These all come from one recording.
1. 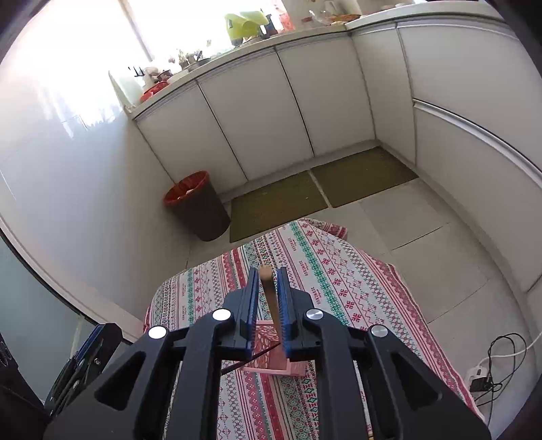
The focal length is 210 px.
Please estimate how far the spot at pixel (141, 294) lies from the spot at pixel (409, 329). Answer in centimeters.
roughly 78.3 cm
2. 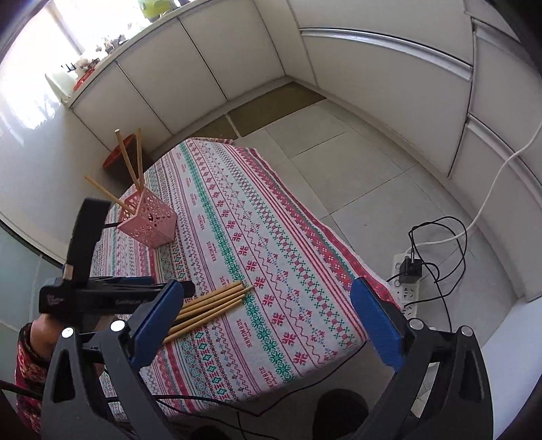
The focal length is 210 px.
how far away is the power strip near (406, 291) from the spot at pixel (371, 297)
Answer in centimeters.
roughly 40.3 cm
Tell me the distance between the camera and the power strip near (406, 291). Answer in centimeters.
It's about 37.0 cm away.
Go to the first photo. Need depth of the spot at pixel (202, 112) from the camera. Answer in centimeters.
I'd say 88.3 cm.
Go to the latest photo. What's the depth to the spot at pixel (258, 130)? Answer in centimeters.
93.9 cm from the camera.
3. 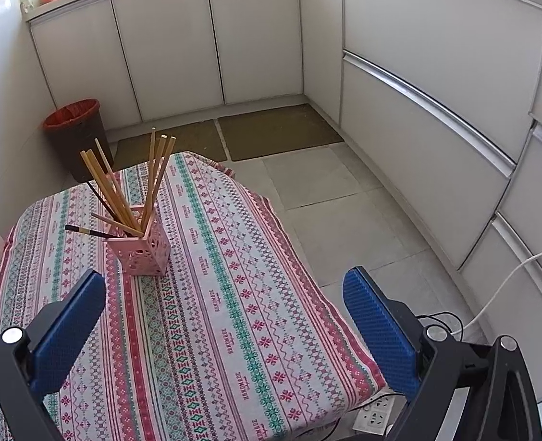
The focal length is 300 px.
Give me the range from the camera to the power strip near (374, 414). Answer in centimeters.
That's 49.2 cm.
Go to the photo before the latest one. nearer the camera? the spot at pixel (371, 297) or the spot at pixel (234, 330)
The spot at pixel (371, 297) is closer.
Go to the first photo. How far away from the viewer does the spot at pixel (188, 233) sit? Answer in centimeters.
Around 110.8 cm.
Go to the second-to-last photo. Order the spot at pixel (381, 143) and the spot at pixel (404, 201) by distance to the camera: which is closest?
Going with the spot at pixel (404, 201).
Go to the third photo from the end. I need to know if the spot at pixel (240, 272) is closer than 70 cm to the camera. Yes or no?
Yes.
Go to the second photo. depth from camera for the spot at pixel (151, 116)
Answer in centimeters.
96.9 cm or so.
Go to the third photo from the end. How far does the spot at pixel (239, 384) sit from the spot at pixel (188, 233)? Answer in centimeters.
Just about 93.8 cm.
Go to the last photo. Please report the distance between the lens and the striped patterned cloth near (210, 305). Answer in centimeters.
It's roughly 43.3 cm from the lens.
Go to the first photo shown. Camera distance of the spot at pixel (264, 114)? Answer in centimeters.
Depth: 92.5 cm.
